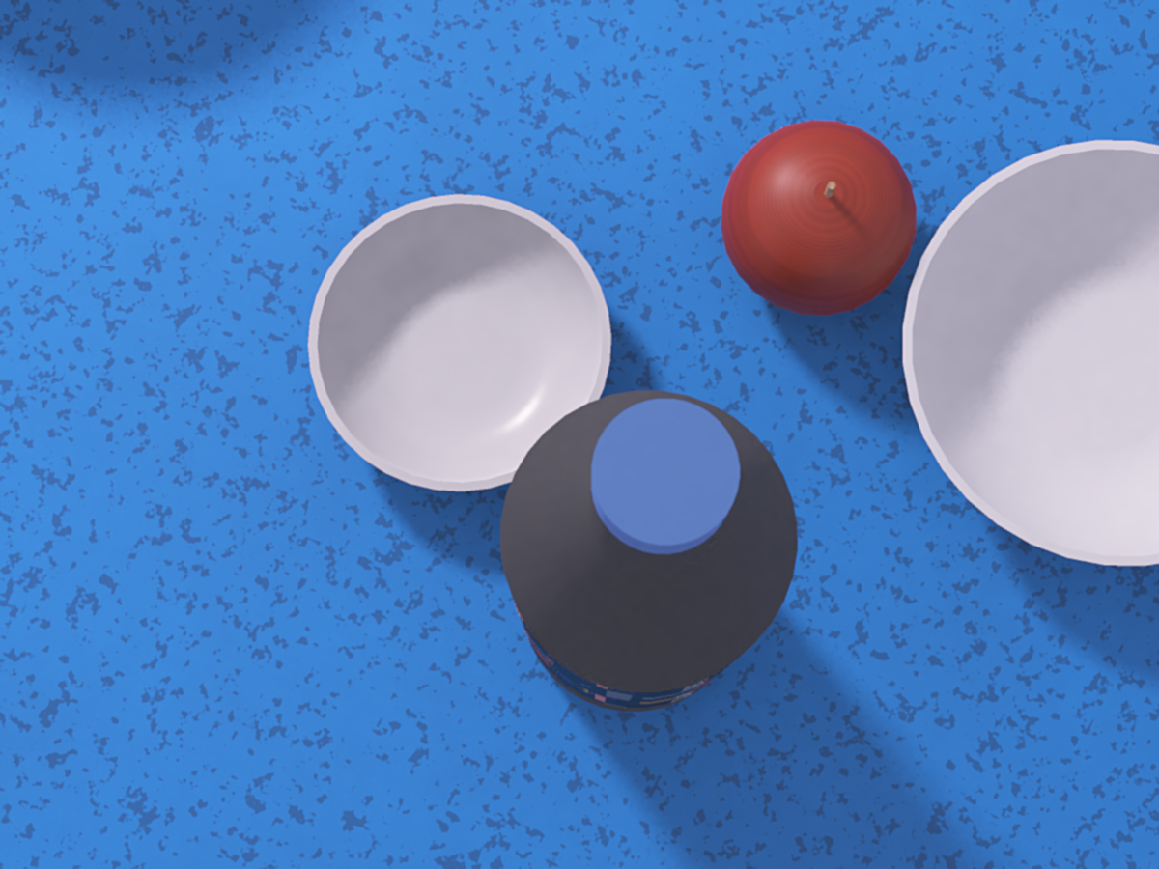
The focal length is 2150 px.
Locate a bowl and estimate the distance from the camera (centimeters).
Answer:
[456, 340], 74.3 centimeters

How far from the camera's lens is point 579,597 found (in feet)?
1.695

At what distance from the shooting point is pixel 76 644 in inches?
28.75

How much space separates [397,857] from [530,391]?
0.537 feet

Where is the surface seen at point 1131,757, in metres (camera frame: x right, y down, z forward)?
(0.185, 0.109, 0.723)

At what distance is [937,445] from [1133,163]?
0.119 meters

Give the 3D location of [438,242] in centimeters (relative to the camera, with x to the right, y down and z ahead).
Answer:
(-4.9, -6.6, 74.1)

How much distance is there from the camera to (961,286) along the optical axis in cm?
73.2

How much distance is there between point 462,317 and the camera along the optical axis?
744 millimetres

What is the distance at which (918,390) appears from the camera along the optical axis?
2.314ft

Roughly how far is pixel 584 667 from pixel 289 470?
22.7 cm

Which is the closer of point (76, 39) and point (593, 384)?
point (593, 384)

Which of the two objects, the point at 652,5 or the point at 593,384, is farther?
the point at 652,5

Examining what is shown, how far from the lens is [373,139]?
0.759 meters

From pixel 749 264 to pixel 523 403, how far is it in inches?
3.65

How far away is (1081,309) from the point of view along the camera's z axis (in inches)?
29.29

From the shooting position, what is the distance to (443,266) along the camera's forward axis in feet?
2.444
